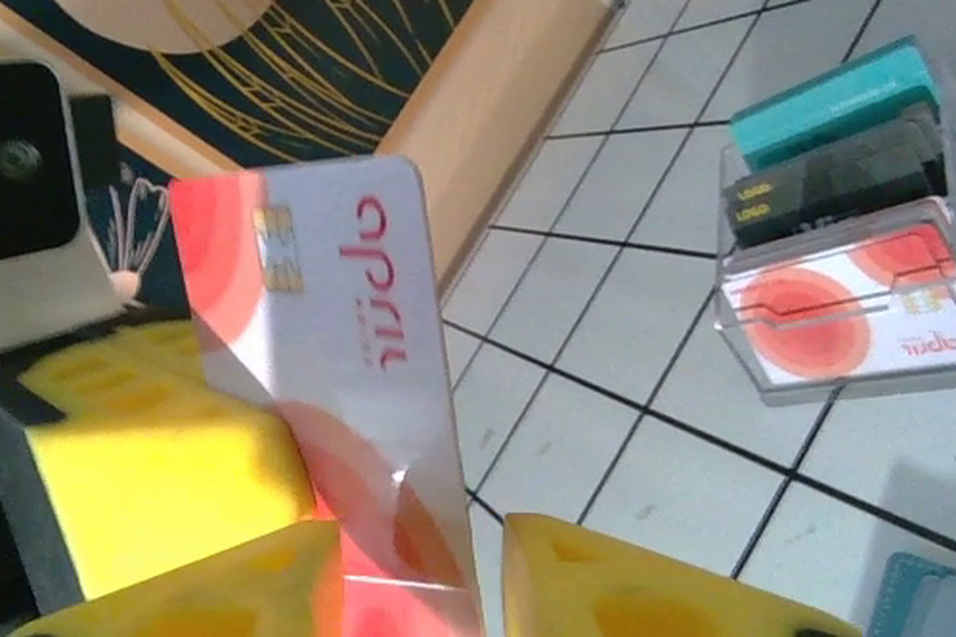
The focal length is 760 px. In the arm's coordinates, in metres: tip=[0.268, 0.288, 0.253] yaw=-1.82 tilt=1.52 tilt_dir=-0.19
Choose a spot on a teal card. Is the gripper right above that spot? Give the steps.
Teal card: at (832, 98)
Spot straight below the gripper: (424, 559)
Gap right in the image ≈ 0.102 m
Gap up in the image ≈ 0.261 m
Image right, in the arm's axes = (cos(yaw), sin(yaw)) = (cos(-1.82), sin(-1.82)) = (-0.247, -0.969)
Image up, in the arm's axes = (-sin(yaw), cos(yaw)) = (0.969, -0.247)
Move = gap right × image right + gap up × image up = 0.102 × (-0.247, -0.969) + 0.261 × (0.969, -0.247) = (0.228, -0.163) m
Goal = tip + move = (0.268, 0.288) + (0.228, -0.163) = (0.496, 0.125) m
Distance to move = √(0.228² + (-0.163)²) = 0.280 m
Lined up (within 0.02 m)? 0.280 ≥ 0.02, so no
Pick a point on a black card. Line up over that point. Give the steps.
Black card: at (832, 186)
Spot straight below the gripper: (424, 559)
Gap right in the image ≈ 0.076 m
Gap up in the image ≈ 0.235 m
Image right, in the arm's axes = (cos(yaw), sin(yaw)) = (cos(-1.82), sin(-1.82)) = (-0.247, -0.969)
Image up, in the arm's axes = (-sin(yaw), cos(yaw)) = (0.969, -0.247)
Move = gap right × image right + gap up × image up = 0.076 × (-0.247, -0.969) + 0.235 × (0.969, -0.247) = (0.209, -0.132) m
Goal = tip + move = (0.268, 0.288) + (0.209, -0.132) = (0.477, 0.156) m
Distance to move = √(0.209² + (-0.132)²) = 0.247 m
Already lined up (within 0.02 m)? 0.247 ≥ 0.02, so no
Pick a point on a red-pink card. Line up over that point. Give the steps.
Red-pink card: at (863, 324)
Spot straight below the gripper: (424, 559)
Gap right in the image ≈ 0.046 m
Gap up in the image ≈ 0.192 m
Image right, in the arm's axes = (cos(yaw), sin(yaw)) = (cos(-1.82), sin(-1.82)) = (-0.247, -0.969)
Image up, in the arm's axes = (-sin(yaw), cos(yaw)) = (0.969, -0.247)
Move = gap right × image right + gap up × image up = 0.046 × (-0.247, -0.969) + 0.192 × (0.969, -0.247) = (0.175, -0.092) m
Goal = tip + move = (0.268, 0.288) + (0.175, -0.092) = (0.443, 0.196) m
Distance to move = √(0.175² + (-0.092)²) = 0.198 m
Already lined up (within 0.02 m)? 0.198 ≥ 0.02, so no
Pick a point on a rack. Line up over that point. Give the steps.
Rack: at (738, 299)
Spot straight below the gripper: (424, 559)
Gap right in the image ≈ 0.016 m
Gap up in the image ≈ 0.227 m
Image right, in the arm's axes = (cos(yaw), sin(yaw)) = (cos(-1.82), sin(-1.82)) = (-0.247, -0.969)
Image up, in the arm's axes = (-sin(yaw), cos(yaw)) = (0.969, -0.247)
Move = gap right × image right + gap up × image up = 0.016 × (-0.247, -0.969) + 0.227 × (0.969, -0.247) = (0.216, -0.072) m
Goal = tip + move = (0.268, 0.288) + (0.216, -0.072) = (0.484, 0.216) m
Distance to move = √(0.216² + (-0.072)²) = 0.228 m
Already lined up (within 0.02 m)? 0.228 ≥ 0.02, so no
